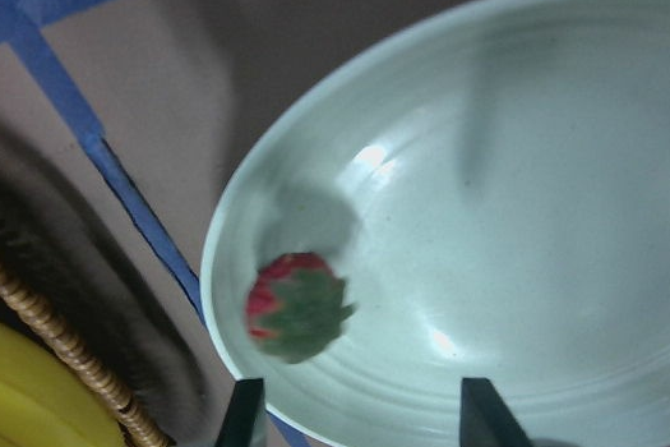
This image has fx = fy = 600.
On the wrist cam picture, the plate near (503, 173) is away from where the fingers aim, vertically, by 6.0 centimetres up.
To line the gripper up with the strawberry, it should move 2.0 centimetres left and 1.6 centimetres up.
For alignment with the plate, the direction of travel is right.
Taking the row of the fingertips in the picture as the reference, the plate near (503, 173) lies above it.
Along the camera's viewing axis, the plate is 16.3 centimetres out.
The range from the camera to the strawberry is 18.6 centimetres.
